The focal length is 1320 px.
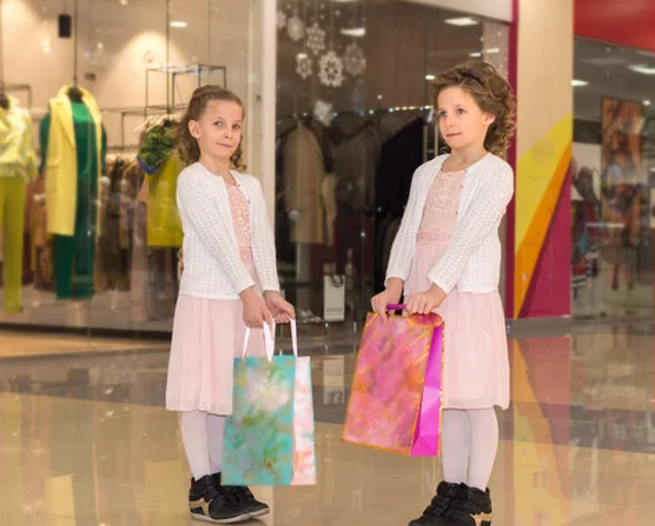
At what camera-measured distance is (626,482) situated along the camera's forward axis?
4.26 meters

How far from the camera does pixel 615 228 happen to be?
14495mm

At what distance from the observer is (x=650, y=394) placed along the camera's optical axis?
22.9 ft

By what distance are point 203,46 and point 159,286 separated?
1899 millimetres

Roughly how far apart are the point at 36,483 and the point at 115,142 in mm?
6159

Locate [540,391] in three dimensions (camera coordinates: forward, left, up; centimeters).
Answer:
(700, -113, -68)

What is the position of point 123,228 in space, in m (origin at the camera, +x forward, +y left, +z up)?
(10.18, 1.57, 0.27)

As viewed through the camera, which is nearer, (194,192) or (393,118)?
(194,192)

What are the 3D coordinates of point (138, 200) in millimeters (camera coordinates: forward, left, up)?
(10131, 1448, 477)

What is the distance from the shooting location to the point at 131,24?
998 centimetres

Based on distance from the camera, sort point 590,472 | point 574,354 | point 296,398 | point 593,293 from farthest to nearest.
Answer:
point 593,293
point 574,354
point 590,472
point 296,398

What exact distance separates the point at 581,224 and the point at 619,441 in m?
8.81

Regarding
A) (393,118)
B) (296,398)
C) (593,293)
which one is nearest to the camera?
(296,398)

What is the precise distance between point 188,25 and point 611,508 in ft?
22.8

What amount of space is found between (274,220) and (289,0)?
5.70ft

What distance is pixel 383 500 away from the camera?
3.93 m

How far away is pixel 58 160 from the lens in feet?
32.4

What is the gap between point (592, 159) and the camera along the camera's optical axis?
14.0 meters

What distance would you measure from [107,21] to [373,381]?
7103 mm

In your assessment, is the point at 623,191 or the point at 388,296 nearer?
the point at 388,296

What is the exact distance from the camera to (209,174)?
3644mm

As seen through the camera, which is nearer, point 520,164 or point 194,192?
point 194,192

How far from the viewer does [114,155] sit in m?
10.0
